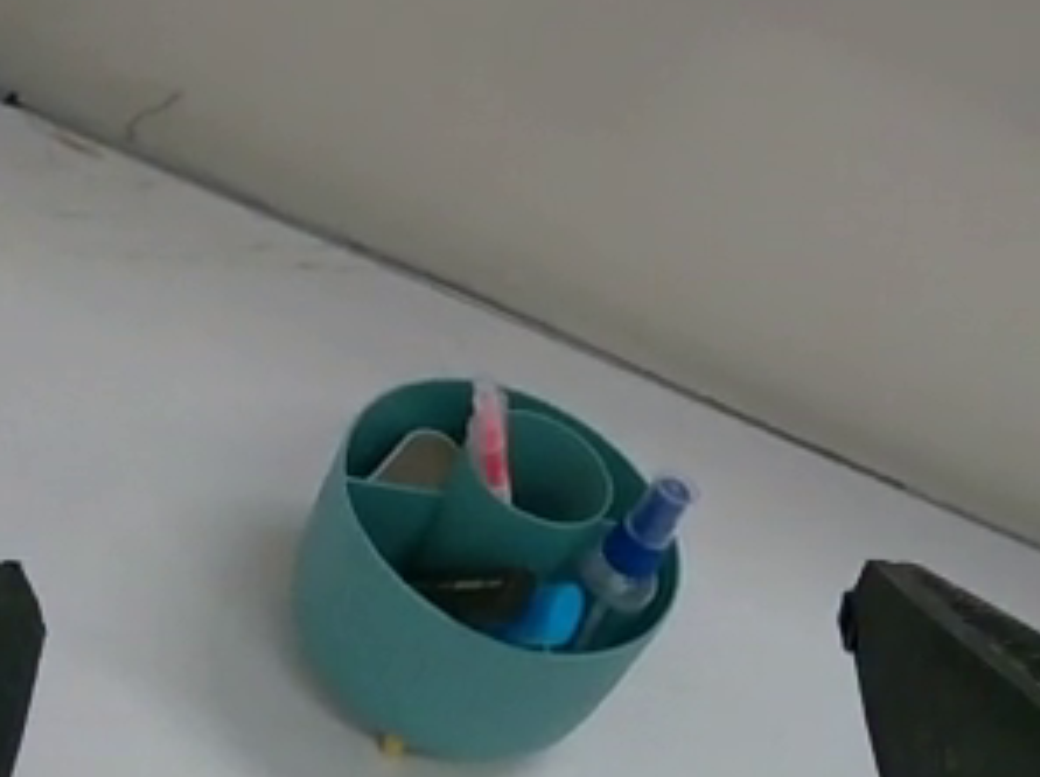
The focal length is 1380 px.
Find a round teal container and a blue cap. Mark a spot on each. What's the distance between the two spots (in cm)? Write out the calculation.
Round teal container: pixel (411, 673), depth ≈ 51.6 cm
Blue cap: pixel (639, 544), depth ≈ 50.8 cm
Gap in the image plane ≈ 9.8 cm
Depth gap = 51.6 − 50.8 = 0.8 cm
Straight-line distance = √(gap in the image plane² + depth gap²) = √(9.8² + 0.8²) = 9.8 cm
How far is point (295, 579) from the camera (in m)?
0.57
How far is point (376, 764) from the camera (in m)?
0.55
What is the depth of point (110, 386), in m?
0.65
